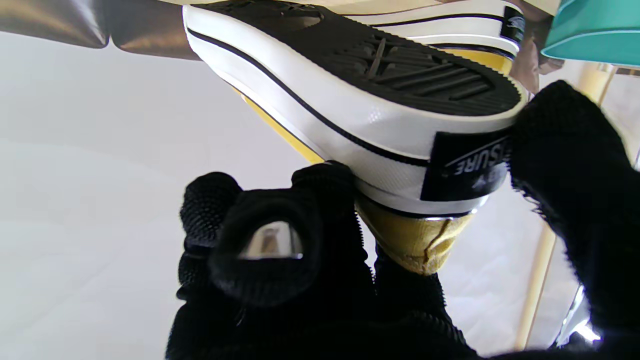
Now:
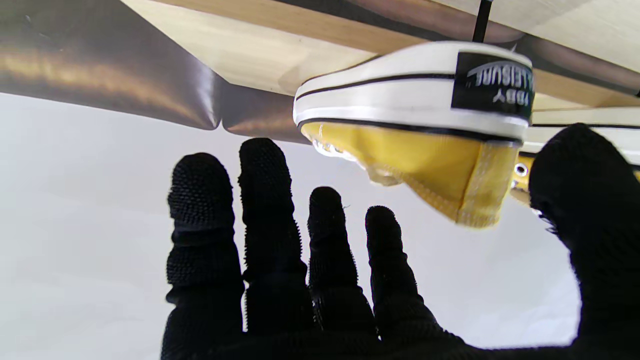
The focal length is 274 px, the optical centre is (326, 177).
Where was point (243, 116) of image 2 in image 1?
[134, 30]
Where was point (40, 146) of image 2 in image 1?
out of view
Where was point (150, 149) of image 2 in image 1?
[28, 73]
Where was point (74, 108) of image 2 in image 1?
out of view
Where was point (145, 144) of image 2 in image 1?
[19, 67]
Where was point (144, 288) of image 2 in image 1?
[63, 224]
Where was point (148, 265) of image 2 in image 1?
[60, 201]
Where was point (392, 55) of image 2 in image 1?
out of view
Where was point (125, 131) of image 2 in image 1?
out of view
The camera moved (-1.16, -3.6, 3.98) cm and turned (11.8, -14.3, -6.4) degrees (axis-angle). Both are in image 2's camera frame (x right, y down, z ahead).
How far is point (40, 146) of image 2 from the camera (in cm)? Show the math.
In image 1: out of view, so can't triangulate
Depth ≈ 27.7 cm
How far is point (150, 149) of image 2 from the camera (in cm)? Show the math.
In image 1: (28, 73)
Lens distortion: too large to triangulate
Depth ≈ 30.4 cm
